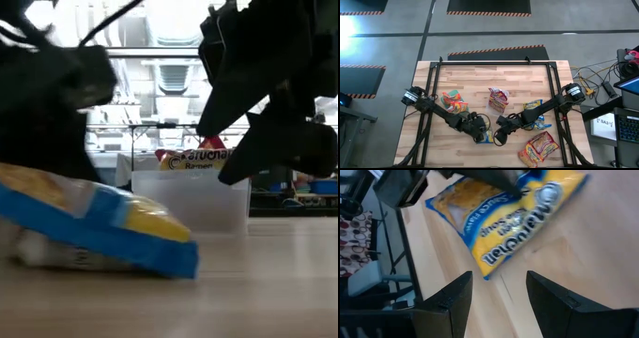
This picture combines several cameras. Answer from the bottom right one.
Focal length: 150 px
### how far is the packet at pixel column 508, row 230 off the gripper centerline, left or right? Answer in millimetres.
right by 8 millimeters

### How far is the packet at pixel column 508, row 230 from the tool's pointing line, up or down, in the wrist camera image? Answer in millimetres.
up by 26 millimeters

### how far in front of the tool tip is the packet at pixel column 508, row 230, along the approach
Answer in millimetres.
~44 millimeters

